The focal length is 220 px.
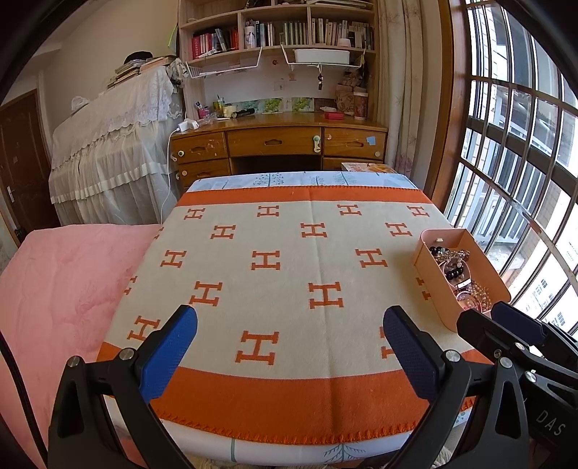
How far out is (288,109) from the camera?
4.522 ft

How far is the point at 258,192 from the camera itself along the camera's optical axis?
21.24 inches

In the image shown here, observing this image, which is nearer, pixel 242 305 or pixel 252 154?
pixel 242 305

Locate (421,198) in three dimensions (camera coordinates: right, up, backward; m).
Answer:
(0.355, 0.123, -0.503)

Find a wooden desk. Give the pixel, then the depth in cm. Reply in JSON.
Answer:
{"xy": [282, 141], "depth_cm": 104.5}

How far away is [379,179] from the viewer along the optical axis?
1.924ft

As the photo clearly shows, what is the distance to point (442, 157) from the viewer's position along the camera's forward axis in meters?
0.73

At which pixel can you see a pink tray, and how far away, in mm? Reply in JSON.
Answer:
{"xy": [434, 278], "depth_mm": 274}

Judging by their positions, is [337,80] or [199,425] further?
[337,80]

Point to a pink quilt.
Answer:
(58,289)

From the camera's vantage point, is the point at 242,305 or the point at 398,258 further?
the point at 398,258

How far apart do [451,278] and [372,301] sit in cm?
14.2

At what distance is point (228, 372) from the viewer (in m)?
0.22

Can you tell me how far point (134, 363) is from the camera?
59mm

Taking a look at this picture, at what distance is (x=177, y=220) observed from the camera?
1.528ft

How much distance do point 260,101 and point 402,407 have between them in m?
1.71

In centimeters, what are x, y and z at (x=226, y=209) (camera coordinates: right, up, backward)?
(-13.8, 8.0, -48.5)

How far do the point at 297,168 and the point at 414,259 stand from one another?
967 millimetres

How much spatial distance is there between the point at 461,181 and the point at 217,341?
1.09 meters

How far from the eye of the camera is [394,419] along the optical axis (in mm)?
161
